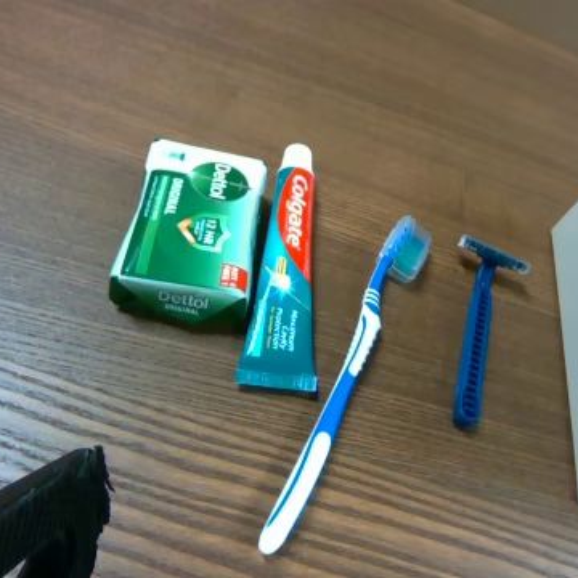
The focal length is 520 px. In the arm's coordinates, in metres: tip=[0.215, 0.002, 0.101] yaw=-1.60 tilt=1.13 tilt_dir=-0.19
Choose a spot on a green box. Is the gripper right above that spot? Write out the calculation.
Green box: pixel (183, 265)
Going straight down, the gripper lands at: (255, 571)
Error right in the picture: about -0.048 m
Error up in the picture: about 0.107 m
Picture right, in the arm's axes = (cos(yaw), sin(yaw)) = (cos(-1.60), sin(-1.60)) = (-0.029, -1.000)
Picture up, in the arm's axes = (-sin(yaw), cos(yaw)) = (1.000, -0.029)
Move = error right * picture right + error up * picture up = -0.048 * (-0.029, -1.000) + 0.107 * (1.000, -0.029) = (0.108, 0.045) m
Target = tip + move = (0.215, 0.002) + (0.108, 0.045) = (0.323, 0.047) m
Distance to move = sqrt(0.108^2 + 0.045^2) = 0.117 m
Lined up (within 0.02 m)? 0.117 >= 0.02, so no
